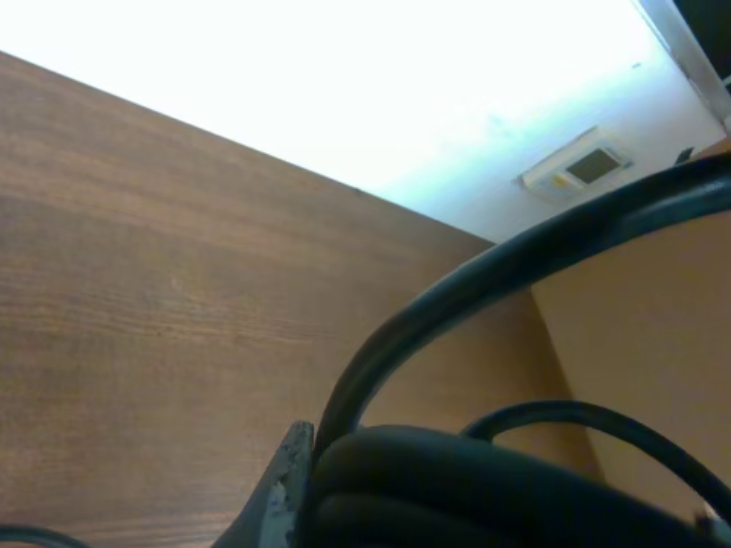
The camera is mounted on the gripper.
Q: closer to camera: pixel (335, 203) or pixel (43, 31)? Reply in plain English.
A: Looking at pixel (335, 203) and pixel (43, 31), the camera sits closer to pixel (43, 31).
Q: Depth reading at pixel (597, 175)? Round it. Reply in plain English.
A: The depth of pixel (597, 175) is 77 cm.
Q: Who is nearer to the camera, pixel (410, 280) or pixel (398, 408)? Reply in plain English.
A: Checking pixel (410, 280) against pixel (398, 408), the one with less depth is pixel (398, 408).
